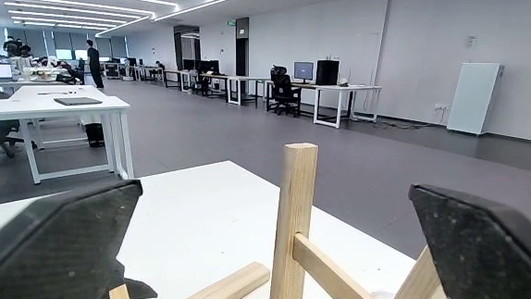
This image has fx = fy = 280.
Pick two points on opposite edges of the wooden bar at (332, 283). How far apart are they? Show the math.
True span ≈ 2.3 cm
Edge pixels: (326, 290), (344, 272)
Span in pixels = √((344 − 326)² + (290 − 272)²) = 25 px
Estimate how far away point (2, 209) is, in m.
0.559
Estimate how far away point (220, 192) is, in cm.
69.6
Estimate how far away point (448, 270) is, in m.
0.076
